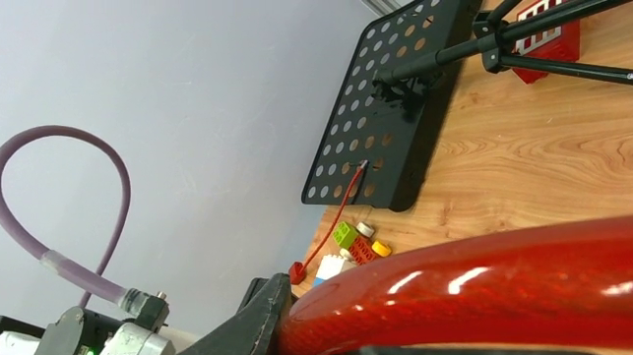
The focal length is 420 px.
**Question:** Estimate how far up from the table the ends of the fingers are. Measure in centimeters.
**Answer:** 30

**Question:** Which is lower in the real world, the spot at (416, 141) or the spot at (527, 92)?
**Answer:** spot at (527, 92)

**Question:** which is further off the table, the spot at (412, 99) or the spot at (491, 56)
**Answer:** spot at (491, 56)

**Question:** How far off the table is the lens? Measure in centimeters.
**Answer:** 37

